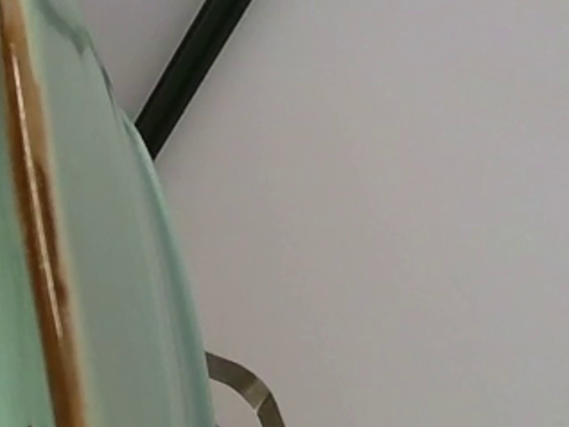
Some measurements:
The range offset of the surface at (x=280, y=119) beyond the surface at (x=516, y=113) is 174 mm.
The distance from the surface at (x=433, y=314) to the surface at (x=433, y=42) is 173 mm.
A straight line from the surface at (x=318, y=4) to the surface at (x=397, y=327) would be 289 mm long.
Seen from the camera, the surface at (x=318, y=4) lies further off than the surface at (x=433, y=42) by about 119 mm.
